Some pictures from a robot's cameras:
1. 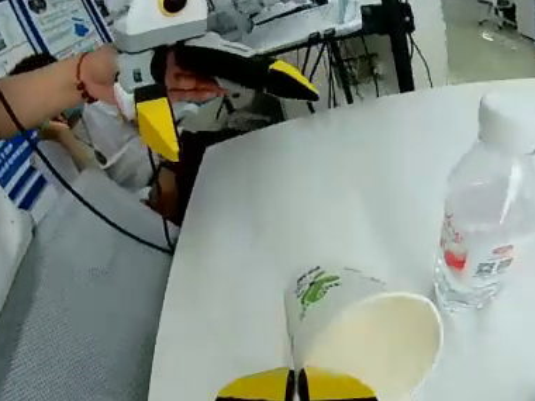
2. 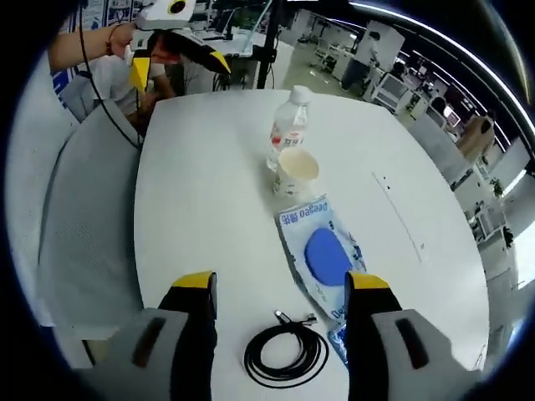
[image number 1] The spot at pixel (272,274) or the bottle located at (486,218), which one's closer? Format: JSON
{"value": "bottle located at (486,218)"}
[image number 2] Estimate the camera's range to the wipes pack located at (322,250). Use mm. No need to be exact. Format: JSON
{"value_mm": 276}
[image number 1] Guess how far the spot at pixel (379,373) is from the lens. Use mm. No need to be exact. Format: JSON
{"value_mm": 105}
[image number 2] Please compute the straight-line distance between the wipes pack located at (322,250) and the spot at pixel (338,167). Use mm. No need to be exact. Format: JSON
{"value_mm": 226}
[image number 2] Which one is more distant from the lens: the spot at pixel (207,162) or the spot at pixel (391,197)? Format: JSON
{"value": "spot at pixel (391,197)"}
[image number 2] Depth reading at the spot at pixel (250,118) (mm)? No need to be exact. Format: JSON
{"value_mm": 452}
